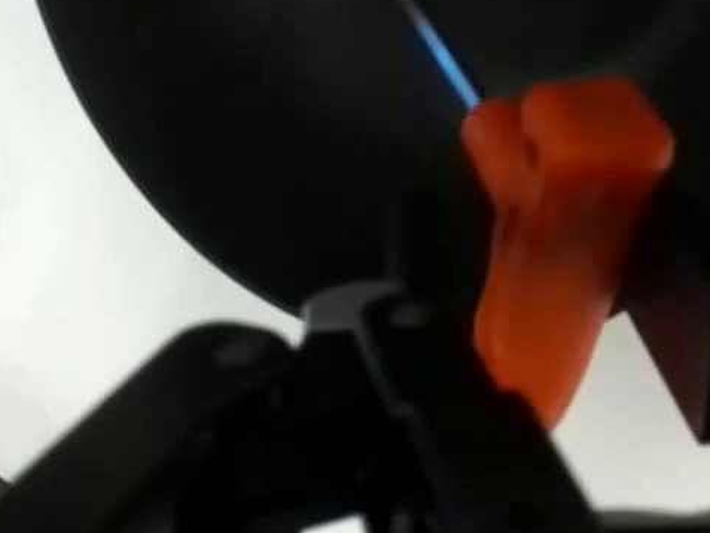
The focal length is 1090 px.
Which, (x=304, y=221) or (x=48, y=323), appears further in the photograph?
(x=48, y=323)

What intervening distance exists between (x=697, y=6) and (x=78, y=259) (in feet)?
0.828

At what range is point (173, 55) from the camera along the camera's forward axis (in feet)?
0.871

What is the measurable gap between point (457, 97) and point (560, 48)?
2.9cm

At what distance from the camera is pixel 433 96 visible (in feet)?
0.880

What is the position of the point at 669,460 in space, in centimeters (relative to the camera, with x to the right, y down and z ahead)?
(8.3, 5.1, 28.7)

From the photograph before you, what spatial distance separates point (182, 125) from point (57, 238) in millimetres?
155

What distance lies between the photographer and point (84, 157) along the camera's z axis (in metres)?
0.381

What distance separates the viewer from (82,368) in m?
0.415

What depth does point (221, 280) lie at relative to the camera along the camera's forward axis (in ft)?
1.187

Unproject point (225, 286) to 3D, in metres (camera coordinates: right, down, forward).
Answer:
(-0.042, 0.006, 0.361)

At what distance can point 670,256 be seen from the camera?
5.67 inches

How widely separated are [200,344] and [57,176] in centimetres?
28.9

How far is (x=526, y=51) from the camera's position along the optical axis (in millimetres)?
254

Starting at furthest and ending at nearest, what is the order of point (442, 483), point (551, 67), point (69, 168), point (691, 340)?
point (69, 168) > point (551, 67) > point (691, 340) > point (442, 483)

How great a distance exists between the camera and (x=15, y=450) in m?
0.443

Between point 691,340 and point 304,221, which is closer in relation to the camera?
point 691,340

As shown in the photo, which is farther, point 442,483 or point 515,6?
point 515,6

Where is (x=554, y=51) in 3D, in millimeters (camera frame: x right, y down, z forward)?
(46, -50, 250)

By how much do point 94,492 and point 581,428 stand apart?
0.720ft

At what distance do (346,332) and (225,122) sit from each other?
151 millimetres

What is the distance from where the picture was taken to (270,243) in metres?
0.262

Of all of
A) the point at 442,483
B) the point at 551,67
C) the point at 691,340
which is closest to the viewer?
the point at 442,483
